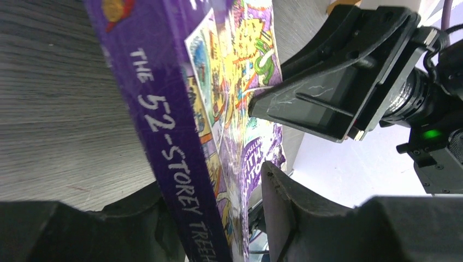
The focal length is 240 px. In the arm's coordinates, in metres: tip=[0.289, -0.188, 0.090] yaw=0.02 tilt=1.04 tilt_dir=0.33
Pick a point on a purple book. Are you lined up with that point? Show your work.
Purple book: pixel (190, 49)
Going straight down, the gripper lands at: (144, 125)
Gap right in the picture ≈ -0.047 m (measured in the arm's xy plane; from this camera angle, the point appears right of the landing spot)
Gap up in the picture ≈ 0.084 m
Picture right, in the arm's axes = (cos(yaw), sin(yaw)) = (cos(0.02), sin(0.02)) = (1.000, 0.020)
Picture up, in the arm's axes = (-sin(yaw), cos(yaw)) = (-0.020, 1.000)
Move = gap right · picture right + gap up · picture up = -0.047 · (1.000, 0.020) + 0.084 · (-0.020, 1.000) = (-0.049, 0.083) m
Target = tip + move = (0.289, -0.188) + (-0.049, 0.083) = (0.240, -0.105) m
Length of the move = √((-0.049)² + 0.083²) = 0.096 m
Lined up (within 0.02 m)? 0.096 ≥ 0.02, so no
